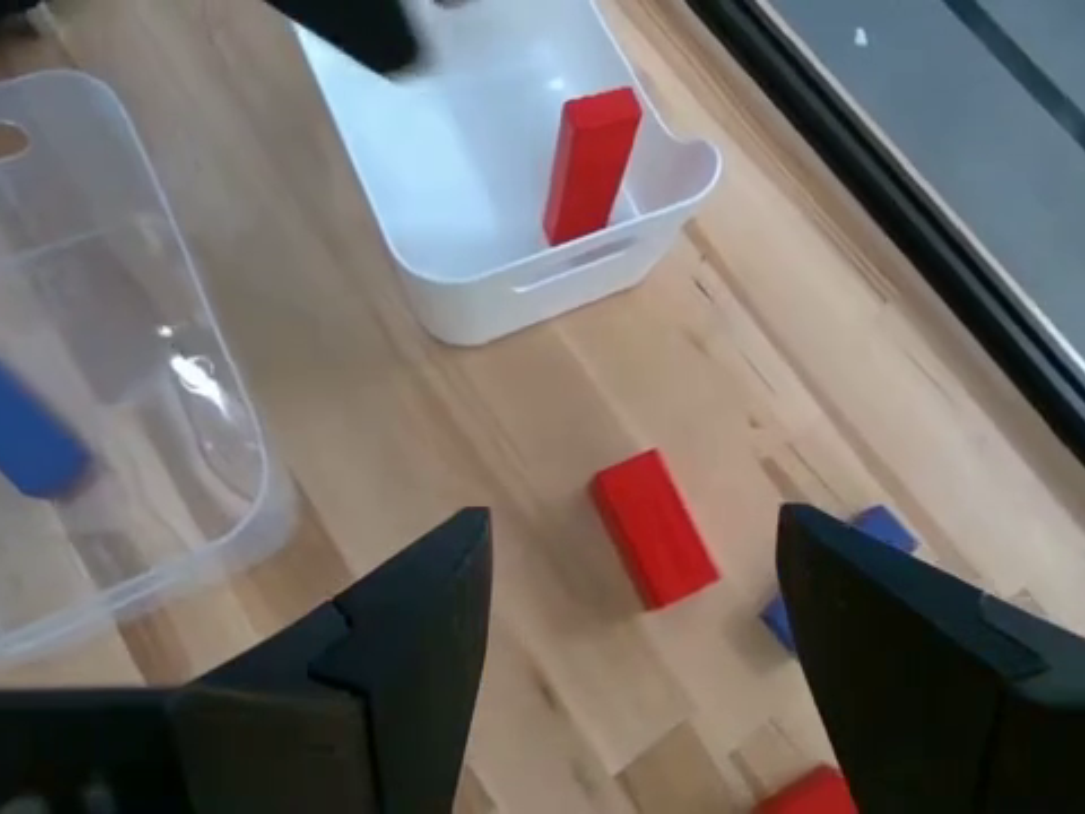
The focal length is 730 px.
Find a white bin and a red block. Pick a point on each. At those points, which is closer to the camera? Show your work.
White bin: pixel (448, 127), depth ≈ 38.1 cm
Red block: pixel (634, 489), depth ≈ 30.4 cm
Depths: 30.4 < 38.1
Closer to the camera: red block
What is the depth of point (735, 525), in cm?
33.5
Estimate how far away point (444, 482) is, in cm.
32.4
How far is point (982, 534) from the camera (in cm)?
34.8
